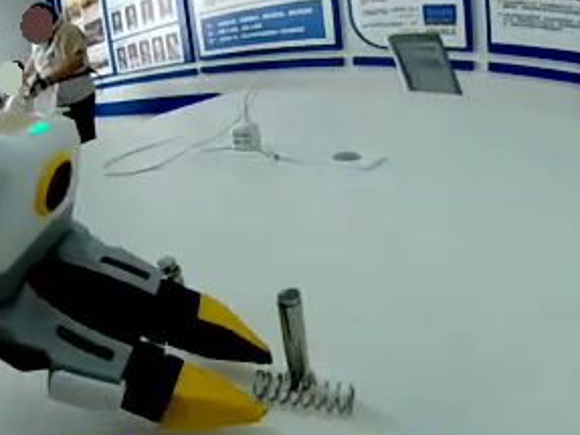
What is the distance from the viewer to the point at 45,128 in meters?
0.144

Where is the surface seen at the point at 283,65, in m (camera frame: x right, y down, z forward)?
(-0.038, -0.986, 2.638)

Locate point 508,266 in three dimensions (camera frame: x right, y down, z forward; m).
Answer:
(0.167, 0.035, 0.294)

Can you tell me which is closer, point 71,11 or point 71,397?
point 71,397

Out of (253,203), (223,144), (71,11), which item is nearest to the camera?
(253,203)

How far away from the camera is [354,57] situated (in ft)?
7.666

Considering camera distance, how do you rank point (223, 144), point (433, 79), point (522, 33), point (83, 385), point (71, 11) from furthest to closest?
point (71, 11)
point (522, 33)
point (433, 79)
point (223, 144)
point (83, 385)

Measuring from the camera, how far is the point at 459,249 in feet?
1.062

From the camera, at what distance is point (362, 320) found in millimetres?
258

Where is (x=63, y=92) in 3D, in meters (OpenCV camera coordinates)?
(-1.397, -0.801, 2.297)

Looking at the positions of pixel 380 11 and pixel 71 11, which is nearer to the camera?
pixel 380 11

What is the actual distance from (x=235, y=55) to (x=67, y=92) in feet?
3.845

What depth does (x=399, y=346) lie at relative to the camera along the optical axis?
232 millimetres

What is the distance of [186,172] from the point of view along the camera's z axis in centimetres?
58.7

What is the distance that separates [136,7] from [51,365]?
3.764 m

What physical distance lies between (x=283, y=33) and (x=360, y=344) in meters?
2.610

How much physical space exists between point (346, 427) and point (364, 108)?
78.3 cm

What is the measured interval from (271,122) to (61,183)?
0.700 m

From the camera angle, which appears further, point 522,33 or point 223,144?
point 522,33

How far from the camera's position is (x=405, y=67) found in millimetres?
1278

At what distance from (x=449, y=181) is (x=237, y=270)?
10.68 inches

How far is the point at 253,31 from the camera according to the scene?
265.4 centimetres

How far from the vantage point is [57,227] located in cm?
17.4
